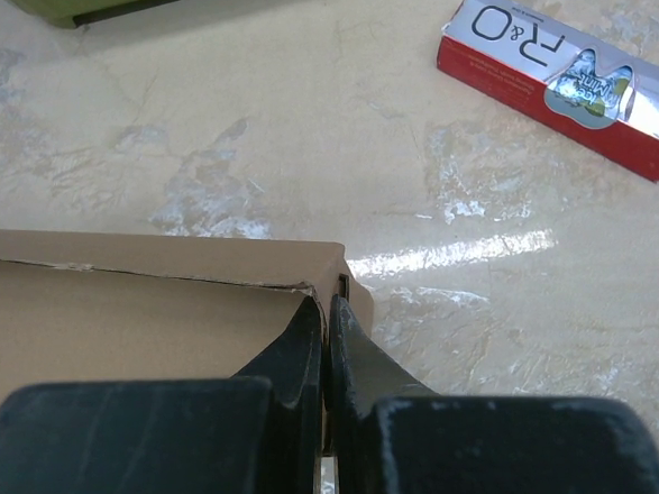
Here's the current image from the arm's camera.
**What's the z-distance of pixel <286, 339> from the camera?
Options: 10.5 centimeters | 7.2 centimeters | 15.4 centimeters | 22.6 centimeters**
10.5 centimeters

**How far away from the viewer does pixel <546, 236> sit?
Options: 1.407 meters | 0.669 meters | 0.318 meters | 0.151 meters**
0.318 meters

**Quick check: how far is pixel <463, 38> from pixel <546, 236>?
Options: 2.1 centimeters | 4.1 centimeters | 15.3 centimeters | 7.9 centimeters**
15.3 centimeters

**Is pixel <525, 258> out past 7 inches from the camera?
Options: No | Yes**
Yes

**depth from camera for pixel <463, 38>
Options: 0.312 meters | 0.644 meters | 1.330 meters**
0.312 meters

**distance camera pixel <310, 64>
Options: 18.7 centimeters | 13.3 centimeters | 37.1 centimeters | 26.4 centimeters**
37.1 centimeters

